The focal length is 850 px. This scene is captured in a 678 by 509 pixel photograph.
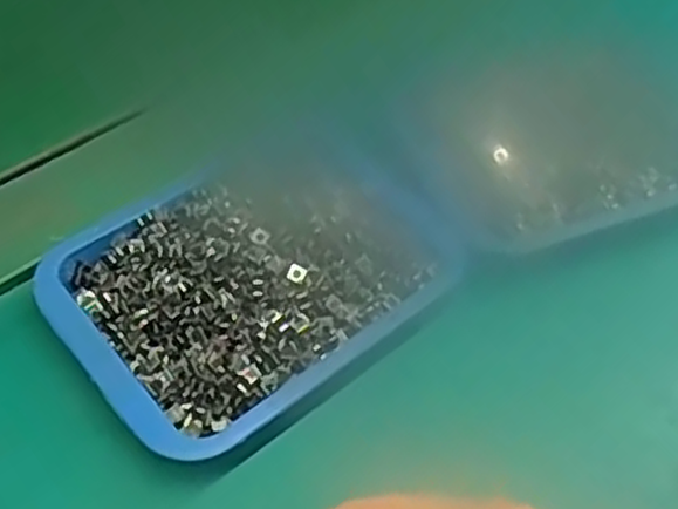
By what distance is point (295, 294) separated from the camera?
0.337 m

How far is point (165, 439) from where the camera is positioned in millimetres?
306

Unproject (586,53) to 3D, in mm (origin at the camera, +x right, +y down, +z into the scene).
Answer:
(322, -262, 1110)

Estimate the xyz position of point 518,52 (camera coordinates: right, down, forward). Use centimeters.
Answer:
(24.6, -27.8, 117.1)

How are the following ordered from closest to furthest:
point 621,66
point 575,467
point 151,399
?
1. point 151,399
2. point 575,467
3. point 621,66

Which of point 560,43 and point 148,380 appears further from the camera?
point 560,43

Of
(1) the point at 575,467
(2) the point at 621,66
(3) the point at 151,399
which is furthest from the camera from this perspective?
(2) the point at 621,66

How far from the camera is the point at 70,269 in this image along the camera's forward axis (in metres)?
0.354

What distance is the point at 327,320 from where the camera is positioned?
33.7cm

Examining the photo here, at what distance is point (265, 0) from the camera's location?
1116mm

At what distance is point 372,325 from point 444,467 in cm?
9.0

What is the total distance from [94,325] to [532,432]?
19.0 cm

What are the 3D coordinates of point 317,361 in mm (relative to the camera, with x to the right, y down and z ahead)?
(-8, 42, 330)

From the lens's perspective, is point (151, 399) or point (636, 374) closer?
point (151, 399)

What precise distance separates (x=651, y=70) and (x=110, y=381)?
3.038 feet

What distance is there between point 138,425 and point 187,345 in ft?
0.115

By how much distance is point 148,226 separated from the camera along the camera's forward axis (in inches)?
14.17

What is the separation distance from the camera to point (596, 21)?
1077 millimetres

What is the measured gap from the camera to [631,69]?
3.541ft

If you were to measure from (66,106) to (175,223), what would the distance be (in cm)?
13.8

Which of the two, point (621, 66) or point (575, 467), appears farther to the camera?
point (621, 66)

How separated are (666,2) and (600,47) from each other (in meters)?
0.112

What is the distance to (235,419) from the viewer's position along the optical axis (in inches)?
12.65
